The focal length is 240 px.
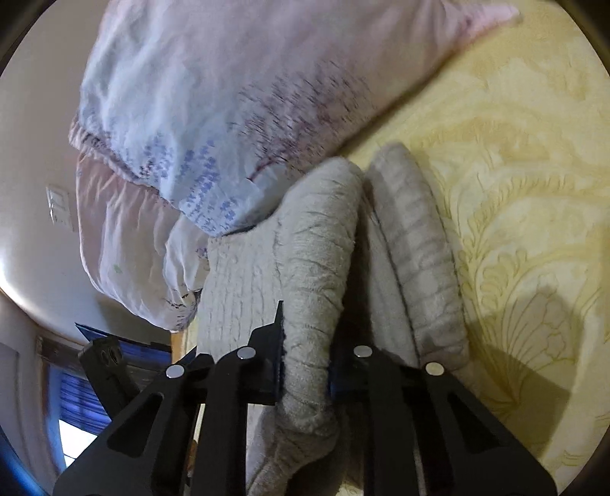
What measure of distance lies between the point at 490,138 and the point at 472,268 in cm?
7.8

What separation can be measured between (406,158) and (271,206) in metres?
0.157

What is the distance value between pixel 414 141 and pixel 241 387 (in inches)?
6.84

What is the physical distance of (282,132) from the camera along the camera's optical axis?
0.576 ft

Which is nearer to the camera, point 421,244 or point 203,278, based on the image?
point 421,244

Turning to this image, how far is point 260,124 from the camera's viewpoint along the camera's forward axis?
16.9 cm

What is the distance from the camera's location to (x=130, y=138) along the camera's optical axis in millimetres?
202

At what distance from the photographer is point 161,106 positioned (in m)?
0.160

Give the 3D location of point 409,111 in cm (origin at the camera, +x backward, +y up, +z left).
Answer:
(-15.0, 10.8, -8.4)

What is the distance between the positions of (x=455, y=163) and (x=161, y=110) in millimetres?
244

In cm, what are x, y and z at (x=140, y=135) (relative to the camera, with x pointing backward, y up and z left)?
(-19.4, 12.7, 18.5)

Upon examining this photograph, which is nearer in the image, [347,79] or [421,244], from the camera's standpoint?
[421,244]

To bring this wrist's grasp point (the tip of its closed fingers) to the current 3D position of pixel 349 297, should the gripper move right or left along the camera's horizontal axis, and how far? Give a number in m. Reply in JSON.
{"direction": "right", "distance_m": 0.021}

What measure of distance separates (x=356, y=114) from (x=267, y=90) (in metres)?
0.072

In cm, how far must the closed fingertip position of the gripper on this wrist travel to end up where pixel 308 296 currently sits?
4.0

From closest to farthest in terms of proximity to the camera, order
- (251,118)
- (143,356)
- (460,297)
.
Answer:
1. (460,297)
2. (251,118)
3. (143,356)

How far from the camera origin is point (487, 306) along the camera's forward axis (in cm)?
8.1

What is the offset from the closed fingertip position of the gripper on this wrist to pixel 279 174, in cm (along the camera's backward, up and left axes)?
(-8.3, 10.5, 2.4)

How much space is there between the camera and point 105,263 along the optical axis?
0.354 meters

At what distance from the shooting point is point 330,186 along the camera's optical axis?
0.118 m

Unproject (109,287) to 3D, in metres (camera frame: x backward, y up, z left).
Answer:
(-0.398, -0.091, 0.447)

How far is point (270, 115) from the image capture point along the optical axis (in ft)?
0.533

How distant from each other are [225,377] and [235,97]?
0.182 metres

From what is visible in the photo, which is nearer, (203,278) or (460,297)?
(460,297)

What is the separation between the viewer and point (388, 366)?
0.228ft

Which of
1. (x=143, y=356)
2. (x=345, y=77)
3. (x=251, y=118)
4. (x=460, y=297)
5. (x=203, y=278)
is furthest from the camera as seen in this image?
(x=143, y=356)

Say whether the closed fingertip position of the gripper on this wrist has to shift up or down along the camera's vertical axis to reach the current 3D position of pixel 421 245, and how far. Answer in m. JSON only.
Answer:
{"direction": "up", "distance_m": 0.038}
